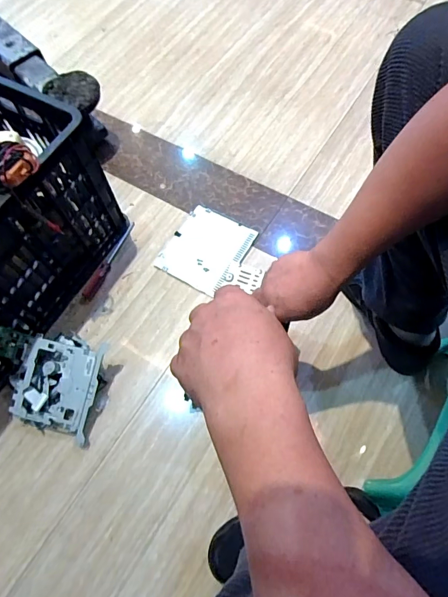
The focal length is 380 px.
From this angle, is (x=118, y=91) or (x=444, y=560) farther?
(x=118, y=91)

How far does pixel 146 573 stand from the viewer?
23.53 inches

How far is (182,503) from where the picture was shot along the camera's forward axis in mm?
636

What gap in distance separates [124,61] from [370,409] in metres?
1.12

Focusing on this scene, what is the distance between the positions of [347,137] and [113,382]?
77.3 centimetres

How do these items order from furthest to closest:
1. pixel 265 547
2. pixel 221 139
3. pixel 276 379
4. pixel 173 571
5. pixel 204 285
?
pixel 221 139, pixel 204 285, pixel 173 571, pixel 276 379, pixel 265 547

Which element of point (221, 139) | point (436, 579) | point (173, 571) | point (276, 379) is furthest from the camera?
point (221, 139)

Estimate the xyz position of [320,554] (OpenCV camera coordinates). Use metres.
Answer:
(0.043, 0.115, 0.171)

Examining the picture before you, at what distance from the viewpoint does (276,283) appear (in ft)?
1.53

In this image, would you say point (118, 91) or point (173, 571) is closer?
point (173, 571)

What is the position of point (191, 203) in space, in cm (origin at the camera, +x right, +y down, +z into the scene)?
(-7.5, -21.6, 87.9)

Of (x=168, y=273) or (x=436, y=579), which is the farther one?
(x=168, y=273)

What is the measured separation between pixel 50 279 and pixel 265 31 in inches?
37.85

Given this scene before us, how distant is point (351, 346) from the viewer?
71.6 centimetres

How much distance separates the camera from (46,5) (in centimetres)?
122.6

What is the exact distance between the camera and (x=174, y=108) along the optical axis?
40.19 inches

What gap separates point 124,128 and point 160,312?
520 millimetres

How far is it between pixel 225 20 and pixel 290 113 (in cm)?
44.0

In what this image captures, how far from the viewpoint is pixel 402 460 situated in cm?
62.6

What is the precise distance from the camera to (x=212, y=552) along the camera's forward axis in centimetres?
58.7

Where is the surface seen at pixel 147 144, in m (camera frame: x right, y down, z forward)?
(-0.191, -0.384, 0.966)

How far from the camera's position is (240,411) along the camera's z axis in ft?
0.69

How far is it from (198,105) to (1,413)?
0.86 m
